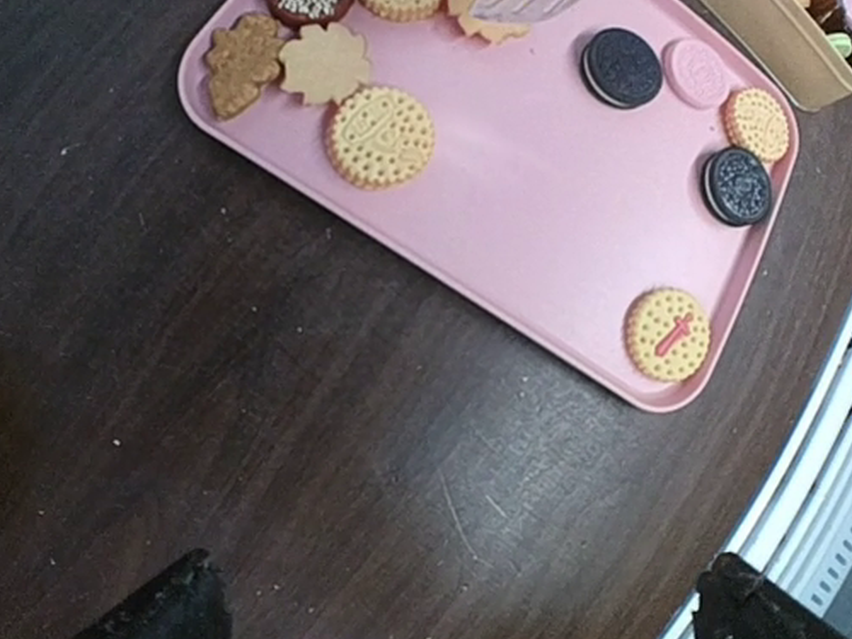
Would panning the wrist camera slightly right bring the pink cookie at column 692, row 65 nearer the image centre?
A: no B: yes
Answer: B
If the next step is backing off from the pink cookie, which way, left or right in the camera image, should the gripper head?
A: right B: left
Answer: B
